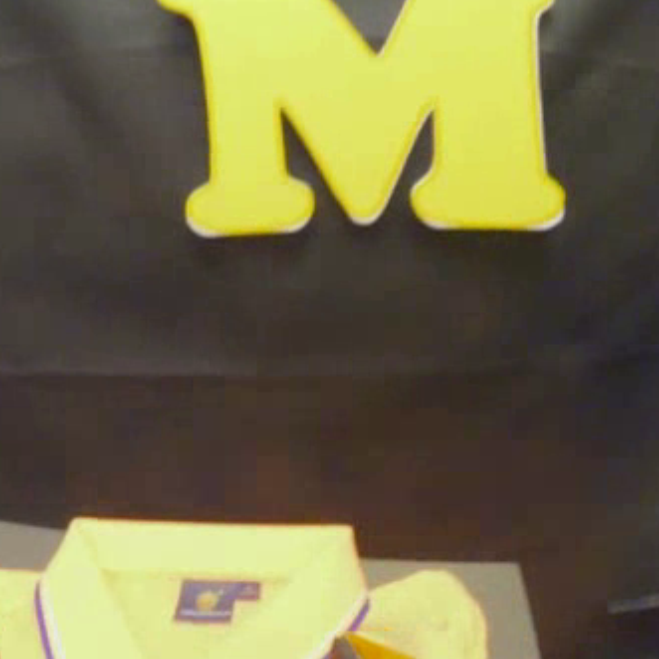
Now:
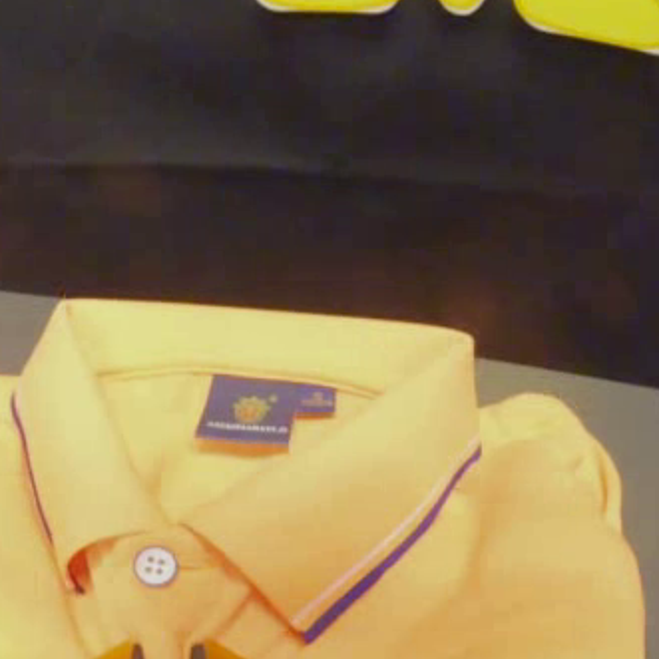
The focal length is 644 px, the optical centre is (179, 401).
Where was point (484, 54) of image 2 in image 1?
[389, 251]
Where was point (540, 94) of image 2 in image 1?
[440, 279]
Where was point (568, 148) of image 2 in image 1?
[470, 327]
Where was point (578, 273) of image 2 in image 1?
[489, 432]
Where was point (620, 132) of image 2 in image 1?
[517, 303]
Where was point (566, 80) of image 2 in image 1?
[463, 262]
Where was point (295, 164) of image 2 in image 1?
[230, 368]
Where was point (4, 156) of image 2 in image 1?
out of view
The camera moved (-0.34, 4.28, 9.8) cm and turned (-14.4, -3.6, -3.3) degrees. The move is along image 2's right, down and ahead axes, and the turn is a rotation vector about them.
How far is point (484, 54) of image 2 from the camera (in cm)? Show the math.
Same point in image 1: (389, 251)
Lens distortion: too large to triangulate
Depth by eye: about 40.2 cm
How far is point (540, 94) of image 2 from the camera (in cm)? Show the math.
Same point in image 1: (440, 279)
Lens distortion: too large to triangulate
Depth by eye: about 41.6 cm
